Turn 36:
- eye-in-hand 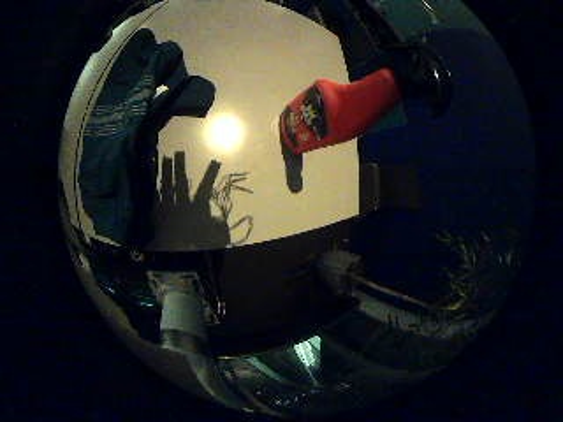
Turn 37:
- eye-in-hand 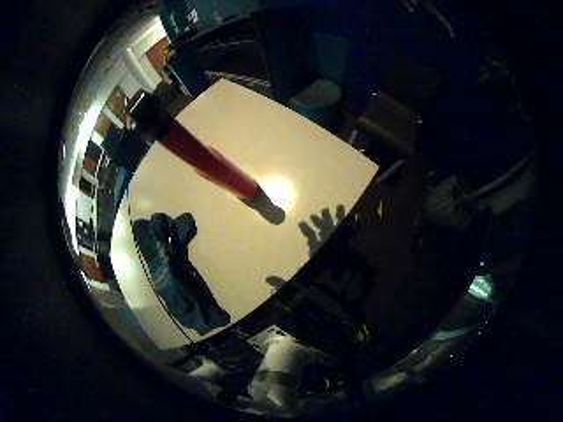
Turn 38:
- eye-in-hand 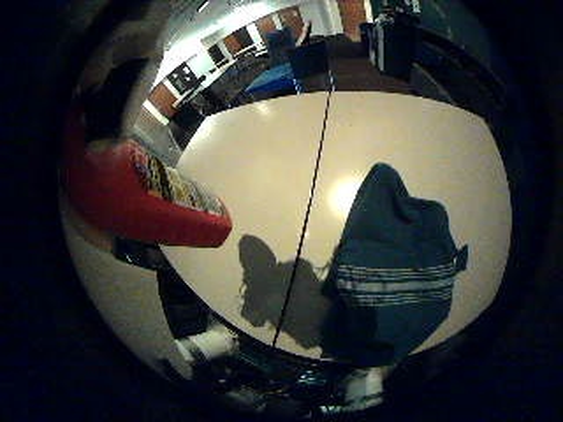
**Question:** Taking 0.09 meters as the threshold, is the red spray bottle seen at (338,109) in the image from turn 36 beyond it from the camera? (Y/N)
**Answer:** Y

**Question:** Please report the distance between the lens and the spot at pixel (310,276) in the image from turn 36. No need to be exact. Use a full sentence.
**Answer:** The spot at pixel (310,276) in the image from turn 36 sits 1.37 meters from the camera.

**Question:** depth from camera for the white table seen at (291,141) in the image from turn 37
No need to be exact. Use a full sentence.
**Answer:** Measured from the camera, the white table seen at (291,141) in the image from turn 37 is 0.34 meters away.

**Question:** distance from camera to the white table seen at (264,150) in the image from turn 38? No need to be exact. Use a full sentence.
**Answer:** Along the camera's viewing axis, the white table seen at (264,150) in the image from turn 38 is 0.42 meters out.

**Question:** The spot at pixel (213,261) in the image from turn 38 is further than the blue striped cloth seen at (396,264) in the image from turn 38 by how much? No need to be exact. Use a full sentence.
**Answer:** Taking the blue striped cloth seen at (396,264) in the image from turn 38 as the reference, the spot at pixel (213,261) in the image from turn 38 is farther away by 0.11 meters.

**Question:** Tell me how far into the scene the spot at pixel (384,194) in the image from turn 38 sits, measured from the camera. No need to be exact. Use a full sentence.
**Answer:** Measured from the camera, the spot at pixel (384,194) in the image from turn 38 is 0.22 meters away.

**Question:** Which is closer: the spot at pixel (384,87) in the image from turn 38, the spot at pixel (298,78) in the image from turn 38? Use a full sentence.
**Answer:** Checking the spot at pixel (384,87) in the image from turn 38 against the spot at pixel (298,78) in the image from turn 38, the one with less depth is the spot at pixel (298,78) in the image from turn 38.

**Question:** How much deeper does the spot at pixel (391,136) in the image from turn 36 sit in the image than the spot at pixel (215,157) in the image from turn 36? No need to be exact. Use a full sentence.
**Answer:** The depth of the spot at pixel (391,136) in the image from turn 36 exceeds that of the spot at pixel (215,157) in the image from turn 36 by 0.92 meters.

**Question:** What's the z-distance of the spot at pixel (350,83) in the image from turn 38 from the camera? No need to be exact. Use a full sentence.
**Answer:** Measured from the camera, the spot at pixel (350,83) in the image from turn 38 is 1.85 meters away.

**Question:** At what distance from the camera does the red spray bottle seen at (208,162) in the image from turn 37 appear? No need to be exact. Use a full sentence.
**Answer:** The depth of the red spray bottle seen at (208,162) in the image from turn 37 is 0.14 meters.

